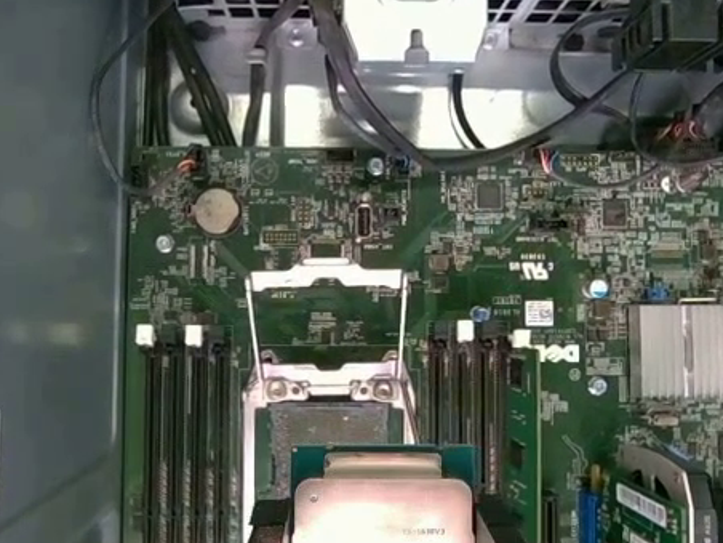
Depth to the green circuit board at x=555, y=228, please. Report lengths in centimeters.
28.6
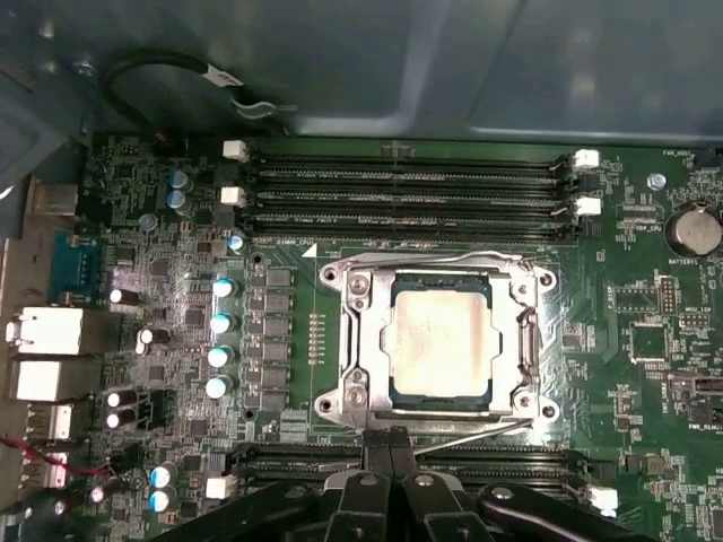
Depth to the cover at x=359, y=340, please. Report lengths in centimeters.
18.7
